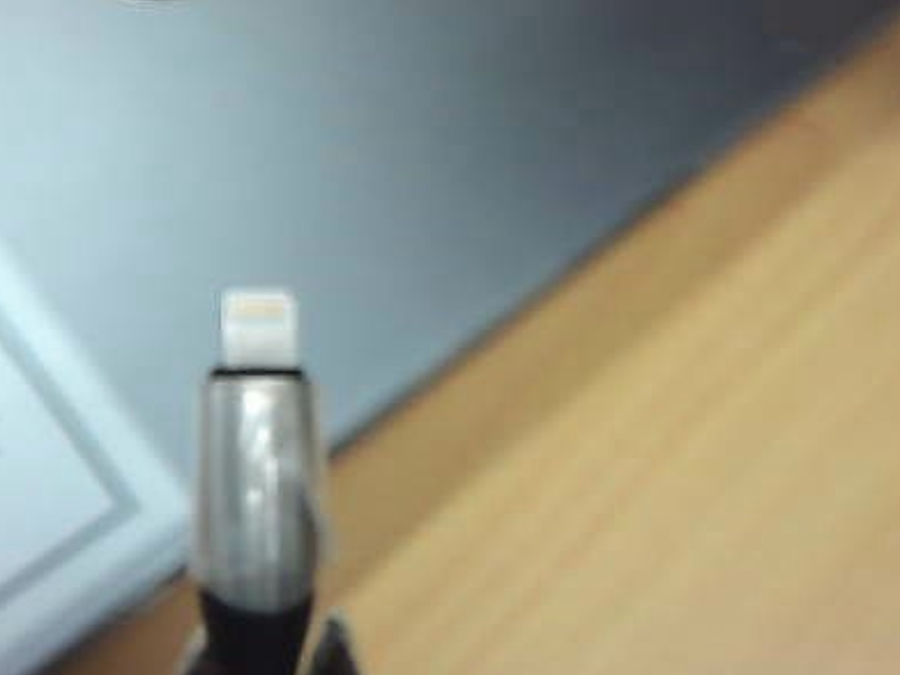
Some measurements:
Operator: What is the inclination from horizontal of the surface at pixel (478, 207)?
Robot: 1°
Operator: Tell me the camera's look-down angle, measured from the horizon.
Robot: 58°
